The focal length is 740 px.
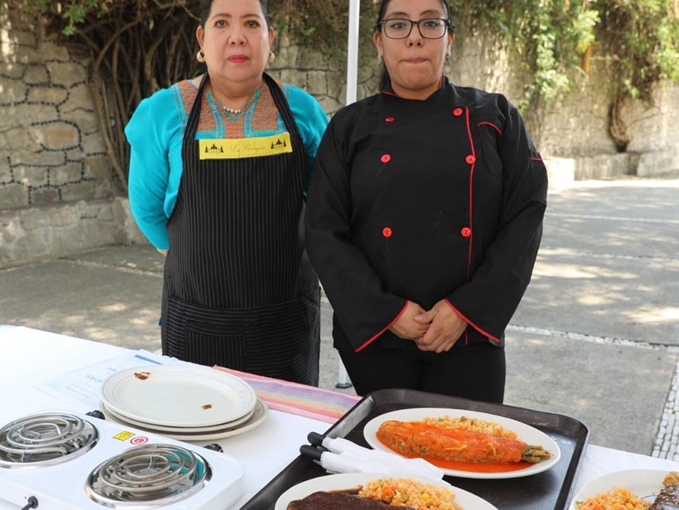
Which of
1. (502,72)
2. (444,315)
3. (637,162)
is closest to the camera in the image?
(444,315)

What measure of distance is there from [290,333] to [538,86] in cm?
1056

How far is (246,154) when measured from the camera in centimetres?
197

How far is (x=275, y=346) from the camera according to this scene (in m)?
2.06

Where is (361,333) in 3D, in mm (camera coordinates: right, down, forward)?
(54, 187, 1770)

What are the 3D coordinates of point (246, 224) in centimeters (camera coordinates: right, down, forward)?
(-25, -8, 200)

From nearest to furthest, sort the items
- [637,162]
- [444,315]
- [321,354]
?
1. [444,315]
2. [321,354]
3. [637,162]

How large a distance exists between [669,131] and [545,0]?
7601 mm

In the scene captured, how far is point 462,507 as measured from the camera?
106 centimetres

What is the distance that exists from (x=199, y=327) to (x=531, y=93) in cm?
1083

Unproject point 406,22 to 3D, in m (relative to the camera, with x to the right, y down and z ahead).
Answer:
(0.16, -0.56, 1.78)

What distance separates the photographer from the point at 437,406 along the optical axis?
1.44 m

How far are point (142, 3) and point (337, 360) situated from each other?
157 inches

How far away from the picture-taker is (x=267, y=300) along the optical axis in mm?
2042

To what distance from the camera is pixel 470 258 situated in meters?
1.80

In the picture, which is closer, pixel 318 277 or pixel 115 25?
pixel 318 277

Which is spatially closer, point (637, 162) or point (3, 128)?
point (3, 128)

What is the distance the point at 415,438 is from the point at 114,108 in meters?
6.46

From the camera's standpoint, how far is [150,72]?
7.00 m

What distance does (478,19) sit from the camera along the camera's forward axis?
33.5ft

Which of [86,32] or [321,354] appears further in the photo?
[86,32]

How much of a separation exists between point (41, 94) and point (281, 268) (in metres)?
5.19

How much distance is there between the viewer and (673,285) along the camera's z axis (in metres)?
5.67
